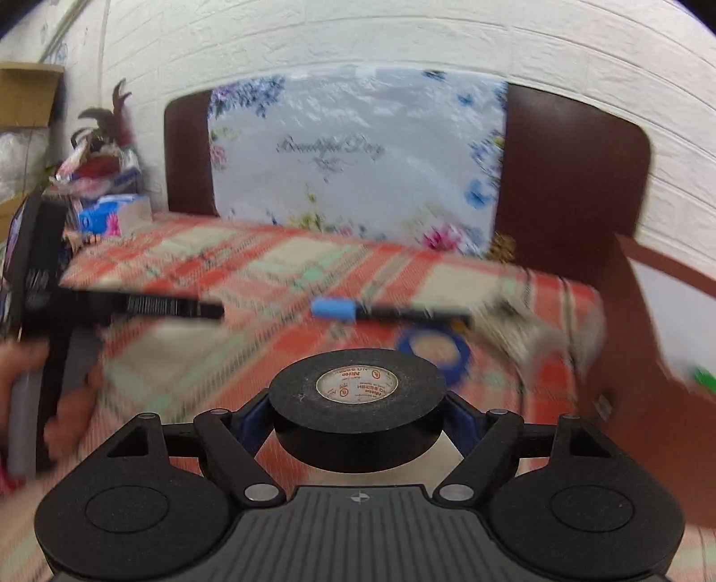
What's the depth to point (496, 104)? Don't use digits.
thirty-two centimetres
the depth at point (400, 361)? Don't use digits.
fourteen centimetres
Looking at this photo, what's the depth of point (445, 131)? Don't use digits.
thirty-six centimetres
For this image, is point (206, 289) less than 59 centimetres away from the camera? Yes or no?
yes
